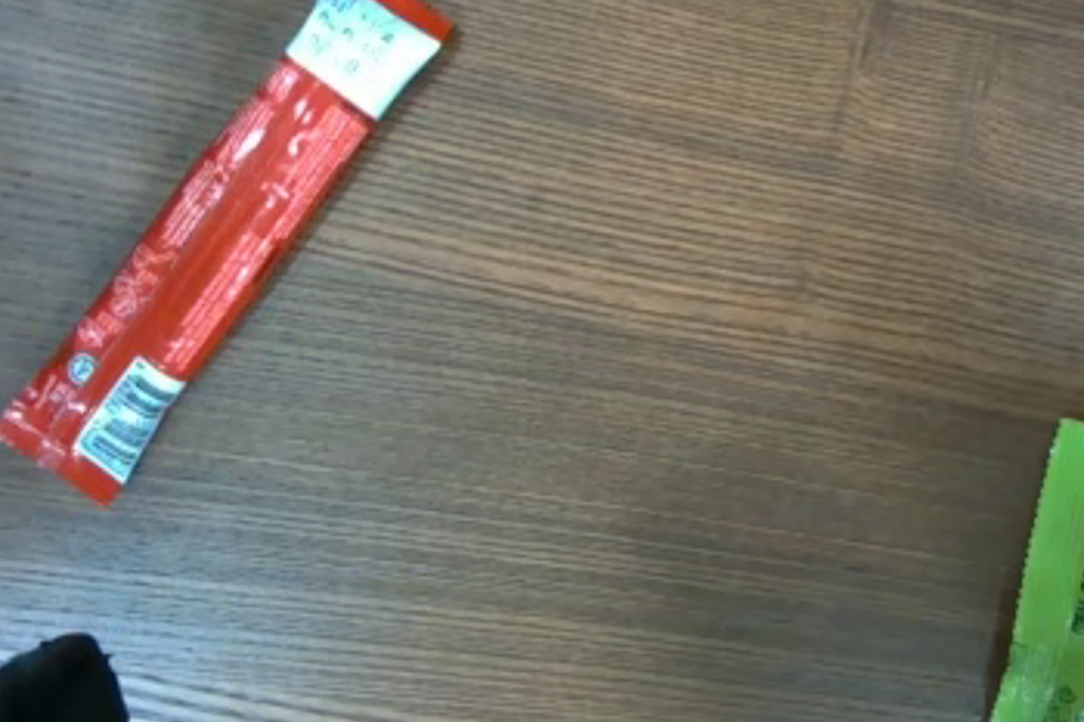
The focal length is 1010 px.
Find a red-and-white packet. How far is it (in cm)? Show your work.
Pixel: (78, 422)
Opposite edges: (176, 193), (274, 264)
Span in pixels = √((274 - 176)² + (264 - 193)²) = 121 px
Real span ≈ 2.9 cm
Depth = focal length × real span / span in pixels = 1010 × 2.9 / 121 = 24.2 cm
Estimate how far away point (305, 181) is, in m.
0.25
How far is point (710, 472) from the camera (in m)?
0.28
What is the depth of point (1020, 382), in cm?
28.7
